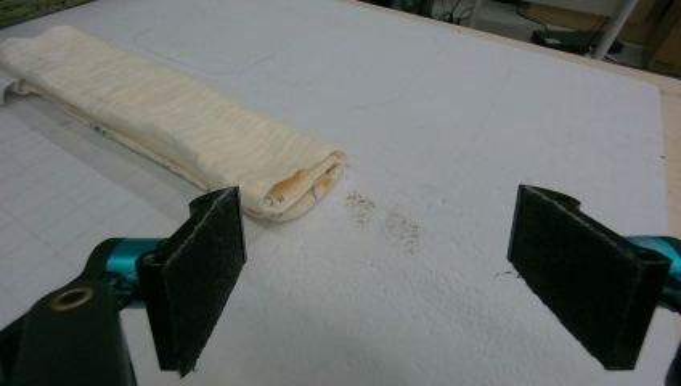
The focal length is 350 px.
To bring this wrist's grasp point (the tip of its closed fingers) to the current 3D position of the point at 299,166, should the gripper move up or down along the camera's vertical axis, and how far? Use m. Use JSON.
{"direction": "up", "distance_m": 0.021}

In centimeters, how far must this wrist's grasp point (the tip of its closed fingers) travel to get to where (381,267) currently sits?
7.3

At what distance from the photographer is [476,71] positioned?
327mm

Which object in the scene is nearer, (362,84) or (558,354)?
(558,354)

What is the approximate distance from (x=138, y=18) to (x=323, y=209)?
352 mm

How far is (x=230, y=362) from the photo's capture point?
0.472ft

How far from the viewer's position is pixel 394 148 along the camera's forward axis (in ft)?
0.799

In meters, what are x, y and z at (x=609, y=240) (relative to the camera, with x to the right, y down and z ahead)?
(0.054, 0.010, 0.069)

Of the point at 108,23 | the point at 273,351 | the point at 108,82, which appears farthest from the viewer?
the point at 108,23

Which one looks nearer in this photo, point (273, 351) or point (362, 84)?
point (273, 351)

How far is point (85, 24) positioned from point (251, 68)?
0.697 feet

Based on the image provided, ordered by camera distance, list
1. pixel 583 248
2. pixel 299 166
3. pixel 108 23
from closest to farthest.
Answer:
1. pixel 583 248
2. pixel 299 166
3. pixel 108 23

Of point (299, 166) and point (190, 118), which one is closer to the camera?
point (299, 166)

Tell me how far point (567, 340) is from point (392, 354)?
0.080 metres

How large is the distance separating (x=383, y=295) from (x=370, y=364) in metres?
0.033

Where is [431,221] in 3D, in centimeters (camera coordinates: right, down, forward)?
(5.2, 1.6, 20.0)

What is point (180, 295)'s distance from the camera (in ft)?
0.217

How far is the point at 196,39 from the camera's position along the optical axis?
1.165 ft

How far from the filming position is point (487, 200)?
8.37 inches

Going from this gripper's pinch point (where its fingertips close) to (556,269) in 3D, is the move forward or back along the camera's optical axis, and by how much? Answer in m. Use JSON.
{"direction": "back", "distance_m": 0.029}

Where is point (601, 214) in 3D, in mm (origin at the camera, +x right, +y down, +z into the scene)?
(156, 13, 207)

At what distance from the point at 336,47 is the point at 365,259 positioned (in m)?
0.249

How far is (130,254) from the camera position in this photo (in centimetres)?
7.2

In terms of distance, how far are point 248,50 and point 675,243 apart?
34.7 cm

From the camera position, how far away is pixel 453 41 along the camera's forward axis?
0.373 metres

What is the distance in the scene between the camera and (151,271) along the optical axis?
0.201 feet

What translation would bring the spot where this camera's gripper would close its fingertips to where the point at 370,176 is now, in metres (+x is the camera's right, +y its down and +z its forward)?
(0.010, -0.017, 0.112)
